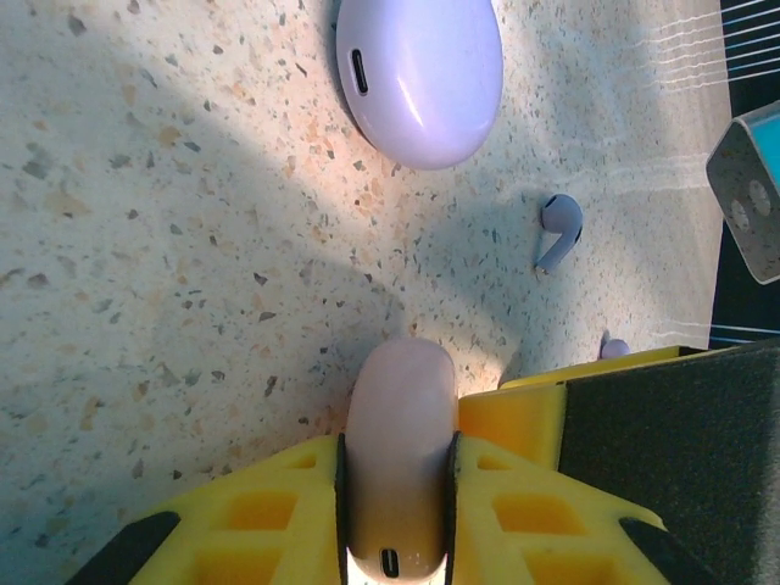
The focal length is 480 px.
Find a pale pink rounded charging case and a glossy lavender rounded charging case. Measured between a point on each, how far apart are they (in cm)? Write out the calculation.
Pale pink rounded charging case: pixel (401, 404), depth ~ 8.5 cm
Glossy lavender rounded charging case: pixel (421, 73), depth ~ 9.6 cm
Gap across the image ~ 6.5 cm
Depth gap = 9.6 - 8.5 = 1.1 cm
Distance = sqrt(gap across the image**2 + depth gap**2) = sqrt(6.5**2 + 1.1**2) = 6.6 cm
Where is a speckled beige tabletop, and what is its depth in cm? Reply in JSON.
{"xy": [148, 244], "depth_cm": 7.7}
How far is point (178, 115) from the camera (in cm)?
7.9
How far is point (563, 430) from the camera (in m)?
0.09
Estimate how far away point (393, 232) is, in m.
0.12
